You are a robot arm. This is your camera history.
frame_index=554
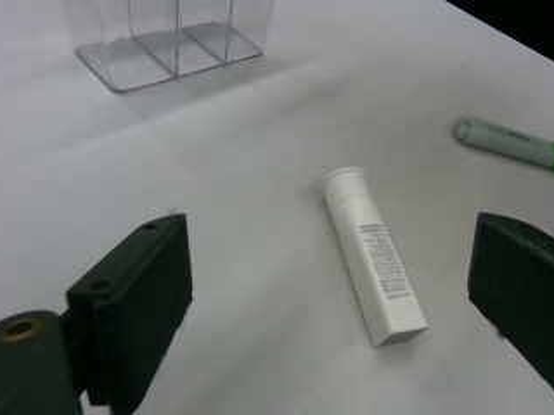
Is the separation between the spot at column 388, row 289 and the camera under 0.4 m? yes
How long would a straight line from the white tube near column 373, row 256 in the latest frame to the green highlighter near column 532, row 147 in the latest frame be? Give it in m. 0.198 m
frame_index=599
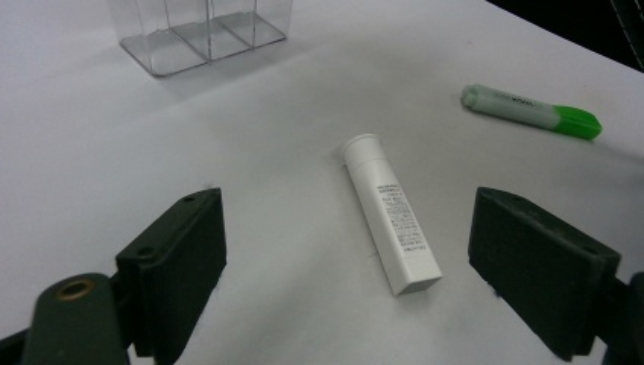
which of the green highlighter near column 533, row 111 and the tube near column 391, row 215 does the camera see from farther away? the green highlighter
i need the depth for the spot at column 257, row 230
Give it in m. 0.170 m
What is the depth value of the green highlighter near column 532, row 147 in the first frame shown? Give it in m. 0.276 m
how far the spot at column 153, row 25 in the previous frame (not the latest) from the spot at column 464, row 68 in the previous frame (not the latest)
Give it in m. 0.310 m
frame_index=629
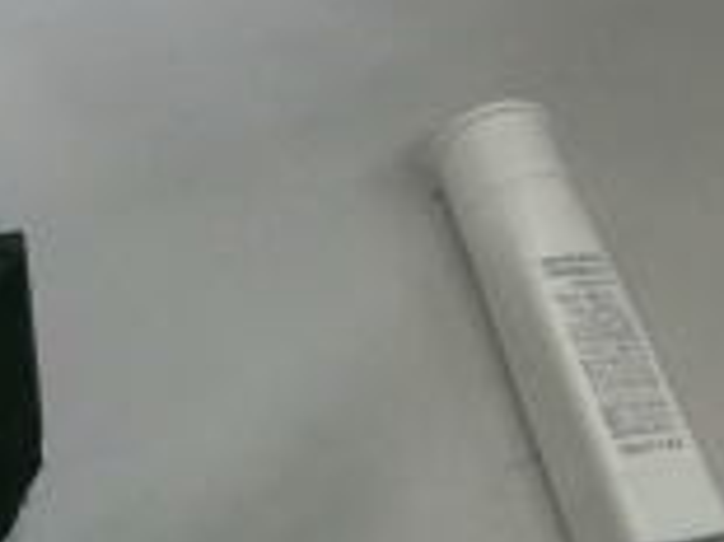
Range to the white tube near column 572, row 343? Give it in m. 0.173 m
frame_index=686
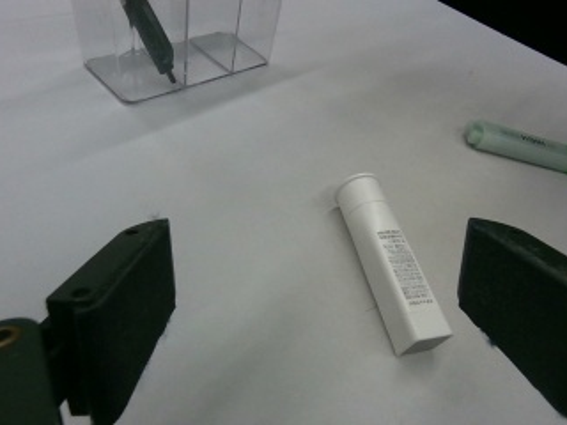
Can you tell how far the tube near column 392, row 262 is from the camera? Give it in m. 0.172 m
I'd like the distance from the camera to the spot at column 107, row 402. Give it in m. 0.066 m
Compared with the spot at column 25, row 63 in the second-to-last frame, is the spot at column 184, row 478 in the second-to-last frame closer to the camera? yes
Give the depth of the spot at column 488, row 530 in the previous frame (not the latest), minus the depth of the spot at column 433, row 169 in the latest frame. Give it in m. -0.091 m
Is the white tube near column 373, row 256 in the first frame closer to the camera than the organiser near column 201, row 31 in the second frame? yes
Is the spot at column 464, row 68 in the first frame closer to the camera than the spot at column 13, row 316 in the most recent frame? no
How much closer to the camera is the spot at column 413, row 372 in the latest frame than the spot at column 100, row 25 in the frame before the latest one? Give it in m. 0.063 m
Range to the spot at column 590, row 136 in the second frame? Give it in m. 0.285 m
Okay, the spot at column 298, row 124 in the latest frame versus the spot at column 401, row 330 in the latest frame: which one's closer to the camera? the spot at column 401, row 330 in the latest frame
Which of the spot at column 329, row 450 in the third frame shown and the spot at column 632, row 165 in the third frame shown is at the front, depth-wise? the spot at column 329, row 450 in the third frame shown
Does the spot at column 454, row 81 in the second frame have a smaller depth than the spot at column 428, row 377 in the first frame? no
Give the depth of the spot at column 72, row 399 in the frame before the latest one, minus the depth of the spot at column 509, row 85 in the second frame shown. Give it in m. -0.159 m
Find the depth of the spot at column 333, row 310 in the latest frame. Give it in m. 0.175 m
